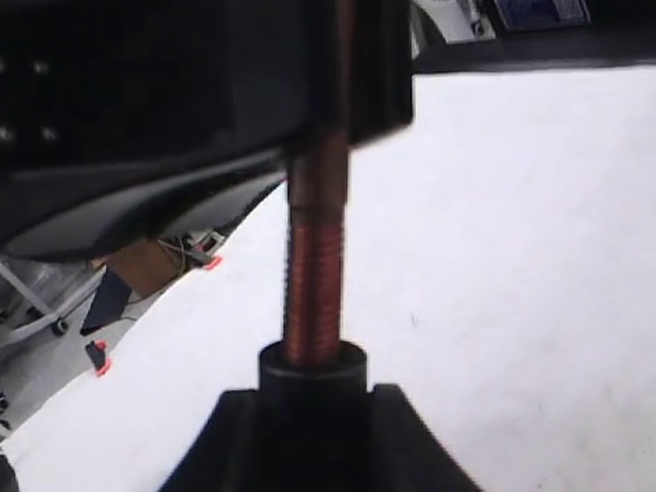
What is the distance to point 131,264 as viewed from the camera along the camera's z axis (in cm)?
214.0

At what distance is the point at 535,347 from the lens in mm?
413

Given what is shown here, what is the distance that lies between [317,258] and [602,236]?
15.42 inches

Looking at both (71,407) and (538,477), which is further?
(71,407)

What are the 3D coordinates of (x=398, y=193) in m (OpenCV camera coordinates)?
(0.063, -0.048, 0.618)

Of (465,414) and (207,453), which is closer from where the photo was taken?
(207,453)

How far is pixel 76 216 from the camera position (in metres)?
0.122

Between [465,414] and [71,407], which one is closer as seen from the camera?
[465,414]

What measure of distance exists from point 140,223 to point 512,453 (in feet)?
0.956

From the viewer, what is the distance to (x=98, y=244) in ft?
0.437

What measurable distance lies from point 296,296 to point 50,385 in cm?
224.2

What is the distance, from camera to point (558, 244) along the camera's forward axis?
465 mm

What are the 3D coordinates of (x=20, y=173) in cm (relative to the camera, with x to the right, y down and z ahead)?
(-5.4, -1.3, 12.0)

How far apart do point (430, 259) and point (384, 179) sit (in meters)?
0.147

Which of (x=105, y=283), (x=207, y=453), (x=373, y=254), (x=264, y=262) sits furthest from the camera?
(x=105, y=283)

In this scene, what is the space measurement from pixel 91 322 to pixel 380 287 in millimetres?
1952

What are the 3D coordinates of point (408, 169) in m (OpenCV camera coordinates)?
(0.075, -0.072, 0.640)

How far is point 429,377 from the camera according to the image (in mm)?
439

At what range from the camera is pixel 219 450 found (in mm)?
89

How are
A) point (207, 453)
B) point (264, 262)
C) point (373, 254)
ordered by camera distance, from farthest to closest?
point (264, 262), point (373, 254), point (207, 453)

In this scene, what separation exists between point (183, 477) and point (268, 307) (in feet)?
1.673

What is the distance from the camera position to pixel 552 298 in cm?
43.3

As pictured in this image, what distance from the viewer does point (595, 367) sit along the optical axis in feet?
1.255
